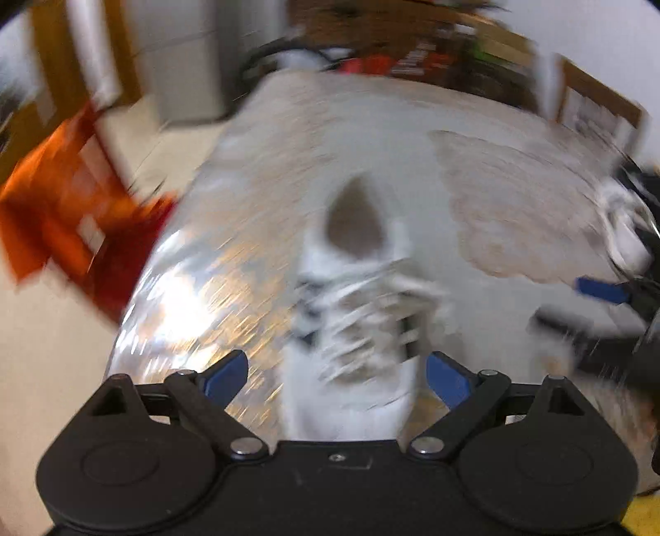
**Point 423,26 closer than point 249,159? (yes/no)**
No.

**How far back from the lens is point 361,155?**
Roughly 39 cm.

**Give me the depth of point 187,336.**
Roughly 24 cm.

